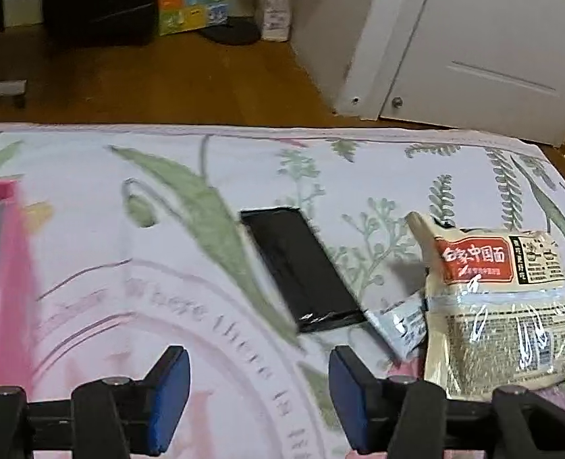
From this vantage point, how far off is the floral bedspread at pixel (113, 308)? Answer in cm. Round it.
34 centimetres
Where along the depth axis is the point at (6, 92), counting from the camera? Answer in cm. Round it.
113 centimetres
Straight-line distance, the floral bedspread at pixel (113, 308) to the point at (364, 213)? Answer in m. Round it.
0.25 metres
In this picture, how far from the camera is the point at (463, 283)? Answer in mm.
351 millimetres
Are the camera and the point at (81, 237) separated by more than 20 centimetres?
Yep
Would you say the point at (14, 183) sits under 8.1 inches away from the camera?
Nope
